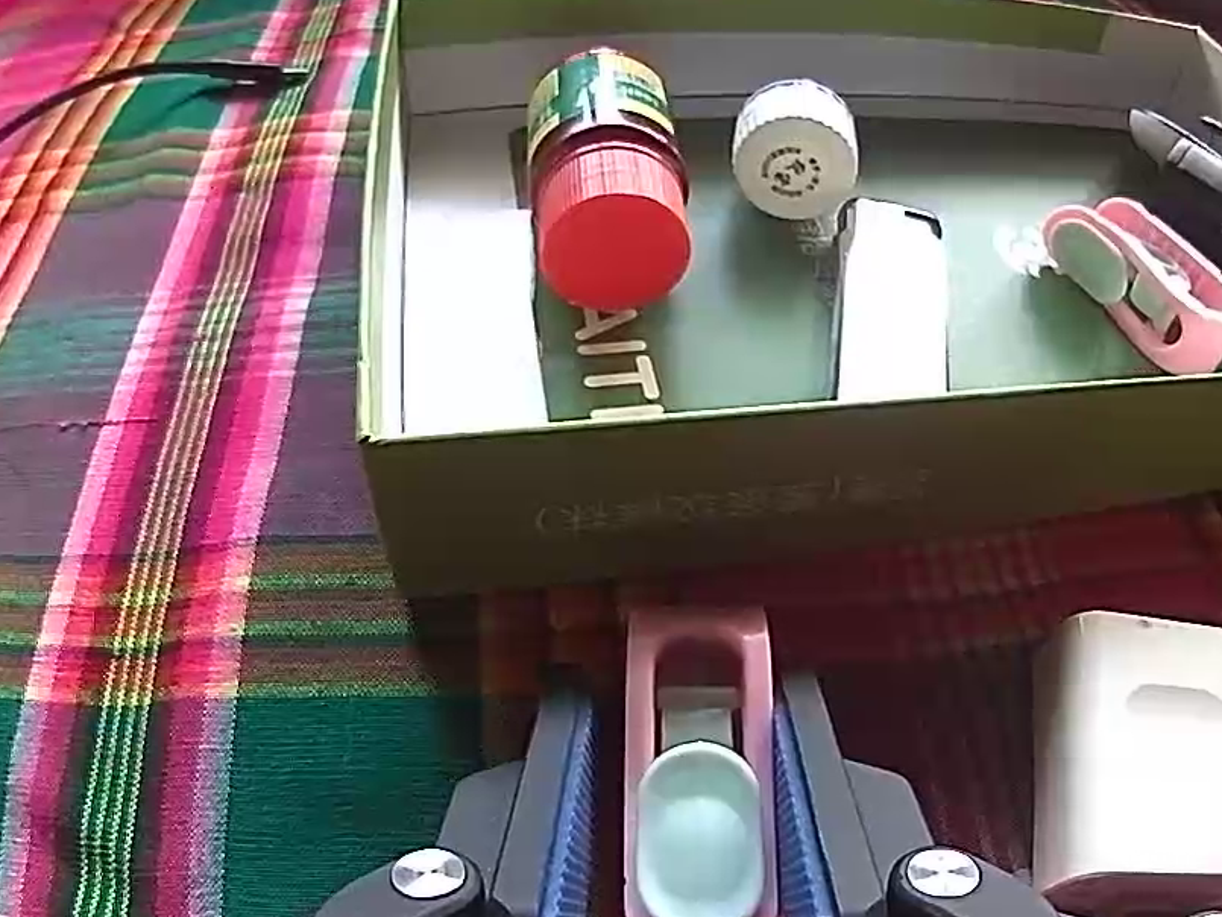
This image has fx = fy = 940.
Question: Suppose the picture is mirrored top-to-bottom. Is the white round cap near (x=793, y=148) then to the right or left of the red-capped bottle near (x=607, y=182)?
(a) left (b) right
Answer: b

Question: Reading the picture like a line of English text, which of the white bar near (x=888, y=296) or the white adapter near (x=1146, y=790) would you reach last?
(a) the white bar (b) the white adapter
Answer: b

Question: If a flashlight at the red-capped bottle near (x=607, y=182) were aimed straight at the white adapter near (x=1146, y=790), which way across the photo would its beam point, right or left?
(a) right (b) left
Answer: a

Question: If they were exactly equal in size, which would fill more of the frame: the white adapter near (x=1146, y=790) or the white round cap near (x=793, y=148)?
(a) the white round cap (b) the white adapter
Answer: b

